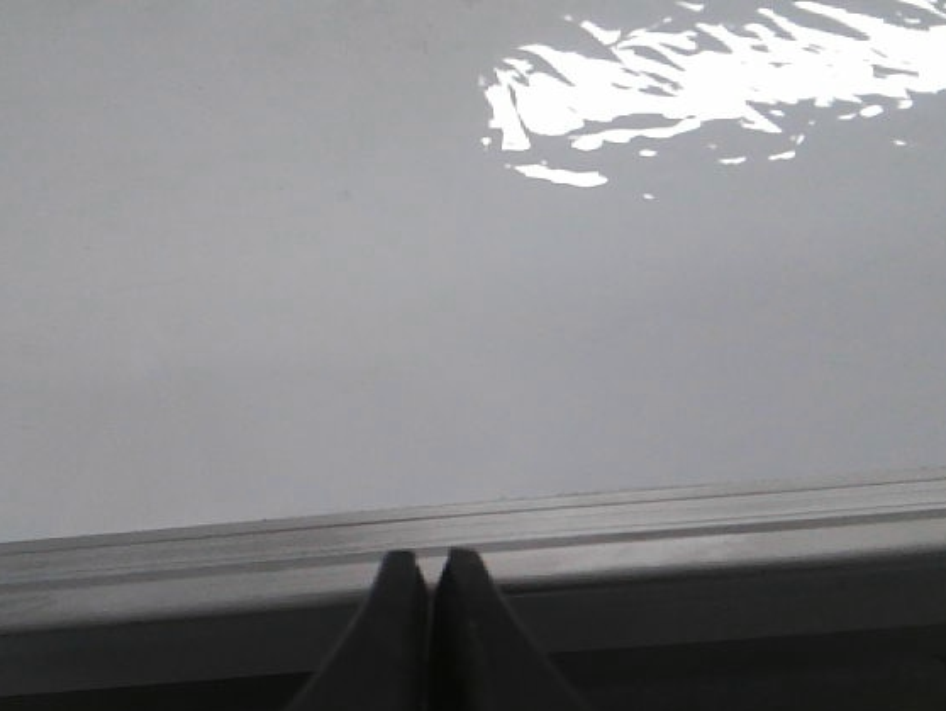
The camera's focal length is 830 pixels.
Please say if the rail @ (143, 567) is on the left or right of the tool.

left

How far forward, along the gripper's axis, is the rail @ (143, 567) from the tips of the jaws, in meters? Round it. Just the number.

0.06

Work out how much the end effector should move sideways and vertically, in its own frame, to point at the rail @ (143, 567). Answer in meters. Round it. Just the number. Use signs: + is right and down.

-0.06, 0.03

